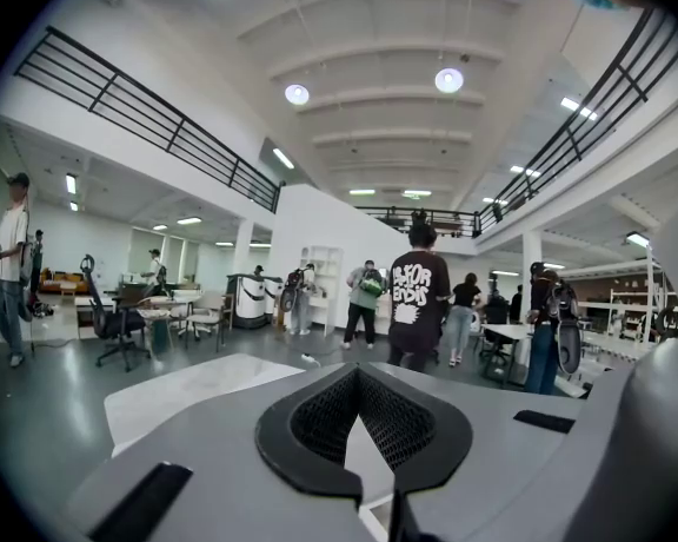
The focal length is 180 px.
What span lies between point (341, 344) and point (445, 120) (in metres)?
6.339

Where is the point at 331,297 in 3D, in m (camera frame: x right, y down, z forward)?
(-0.163, 0.556, 3.699)

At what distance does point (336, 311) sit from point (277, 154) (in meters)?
5.177

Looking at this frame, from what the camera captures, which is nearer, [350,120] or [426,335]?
[426,335]

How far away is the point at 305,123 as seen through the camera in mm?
4630

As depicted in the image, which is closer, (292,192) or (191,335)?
(191,335)

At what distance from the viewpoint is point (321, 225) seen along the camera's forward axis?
4.044 meters

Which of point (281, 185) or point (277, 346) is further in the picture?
point (281, 185)

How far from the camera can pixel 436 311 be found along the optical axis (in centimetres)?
107.2

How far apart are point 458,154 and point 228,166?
6740mm

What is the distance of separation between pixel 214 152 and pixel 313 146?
12.220 ft

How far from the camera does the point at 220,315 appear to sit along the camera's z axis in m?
2.181

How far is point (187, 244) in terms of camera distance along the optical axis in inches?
235.99

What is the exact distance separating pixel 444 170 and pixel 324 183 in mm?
4641

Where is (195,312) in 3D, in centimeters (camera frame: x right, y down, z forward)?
(-202.3, 57.4, 212.7)

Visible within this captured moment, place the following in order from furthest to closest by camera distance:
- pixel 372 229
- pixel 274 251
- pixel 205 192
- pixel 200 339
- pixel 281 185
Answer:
pixel 281 185
pixel 274 251
pixel 372 229
pixel 205 192
pixel 200 339

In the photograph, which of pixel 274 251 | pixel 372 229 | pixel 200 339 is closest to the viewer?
pixel 200 339

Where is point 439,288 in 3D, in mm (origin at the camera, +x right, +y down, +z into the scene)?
(659, 111, 1060)

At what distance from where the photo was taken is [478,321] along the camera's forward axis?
2.772 m

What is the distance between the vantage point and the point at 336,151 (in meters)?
5.677

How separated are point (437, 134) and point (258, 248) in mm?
7247

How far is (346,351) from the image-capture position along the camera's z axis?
2667 mm

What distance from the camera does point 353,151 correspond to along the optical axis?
5552 millimetres
